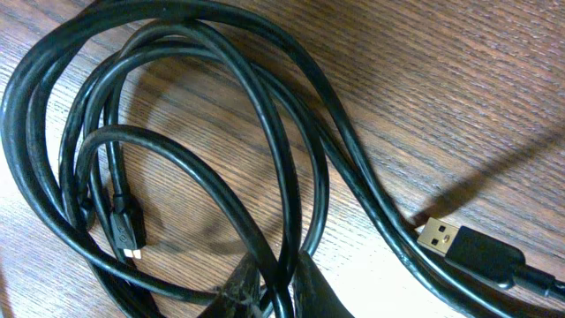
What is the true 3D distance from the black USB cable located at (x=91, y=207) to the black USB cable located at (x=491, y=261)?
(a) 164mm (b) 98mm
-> a
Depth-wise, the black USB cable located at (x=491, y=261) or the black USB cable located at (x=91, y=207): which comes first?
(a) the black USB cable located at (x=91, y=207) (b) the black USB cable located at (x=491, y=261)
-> b
